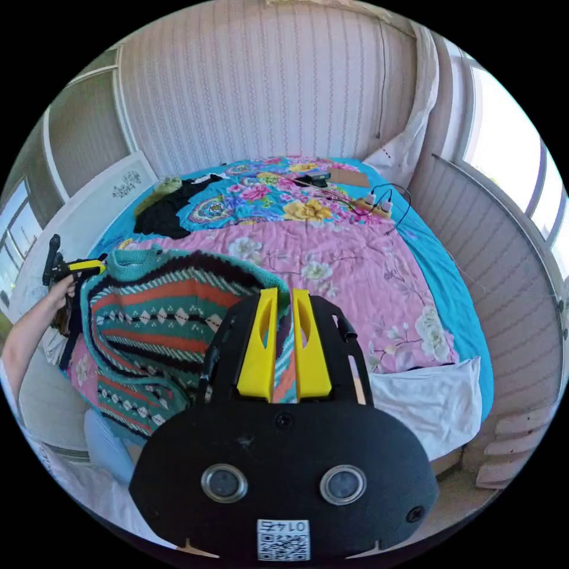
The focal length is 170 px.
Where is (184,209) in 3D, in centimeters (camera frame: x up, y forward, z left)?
(40.9, 71.0, 50.5)

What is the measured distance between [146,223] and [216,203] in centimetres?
39.8

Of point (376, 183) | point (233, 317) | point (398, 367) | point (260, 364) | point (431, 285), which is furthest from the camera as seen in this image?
point (376, 183)

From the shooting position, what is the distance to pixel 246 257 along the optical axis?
0.47m

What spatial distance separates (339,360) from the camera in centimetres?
6.8

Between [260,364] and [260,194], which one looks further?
[260,194]

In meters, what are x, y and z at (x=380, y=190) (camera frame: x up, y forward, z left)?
(0.540, 0.727, -0.530)

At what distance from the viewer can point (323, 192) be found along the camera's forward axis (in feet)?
2.25

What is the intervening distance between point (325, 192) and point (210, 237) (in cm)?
54.6

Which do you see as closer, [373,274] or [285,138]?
[373,274]

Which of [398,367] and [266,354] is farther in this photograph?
[398,367]

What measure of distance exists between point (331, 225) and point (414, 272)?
1.038ft

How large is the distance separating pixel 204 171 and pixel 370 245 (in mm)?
1340

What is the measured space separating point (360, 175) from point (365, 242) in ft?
2.31

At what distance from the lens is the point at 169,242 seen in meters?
0.55

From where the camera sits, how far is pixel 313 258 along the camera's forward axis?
455mm

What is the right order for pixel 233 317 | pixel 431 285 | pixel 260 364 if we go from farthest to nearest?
pixel 431 285, pixel 233 317, pixel 260 364

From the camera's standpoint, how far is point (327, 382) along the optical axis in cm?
6.0

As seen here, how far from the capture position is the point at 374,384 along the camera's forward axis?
26.7 centimetres

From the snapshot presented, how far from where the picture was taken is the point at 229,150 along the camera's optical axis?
3.330ft

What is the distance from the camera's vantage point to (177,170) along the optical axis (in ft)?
3.56

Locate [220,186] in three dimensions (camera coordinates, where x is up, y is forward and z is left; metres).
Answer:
(0.578, 0.802, 0.350)

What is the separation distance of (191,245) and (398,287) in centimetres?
66.3
